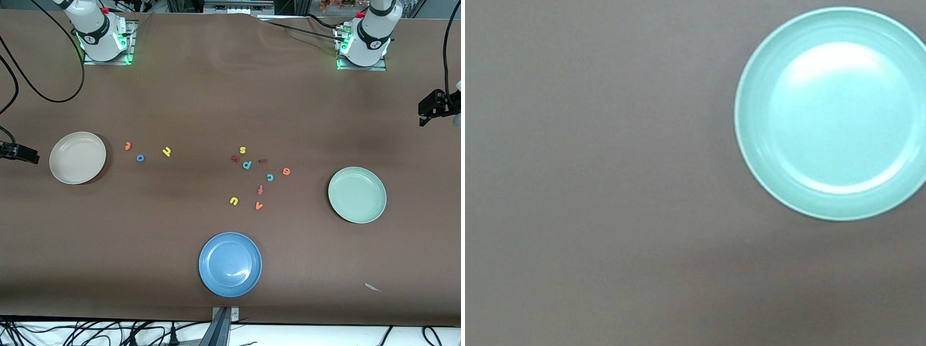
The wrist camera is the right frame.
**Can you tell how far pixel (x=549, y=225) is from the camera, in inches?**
Depth: 24.0 inches.

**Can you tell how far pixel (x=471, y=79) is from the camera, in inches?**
Depth: 23.9 inches.

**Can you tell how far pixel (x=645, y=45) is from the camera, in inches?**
Depth: 22.4 inches.

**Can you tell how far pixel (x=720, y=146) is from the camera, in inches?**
Depth: 22.3 inches.

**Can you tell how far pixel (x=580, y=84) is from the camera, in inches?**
Depth: 23.1 inches.

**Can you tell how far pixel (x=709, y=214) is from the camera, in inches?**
Depth: 22.7 inches.

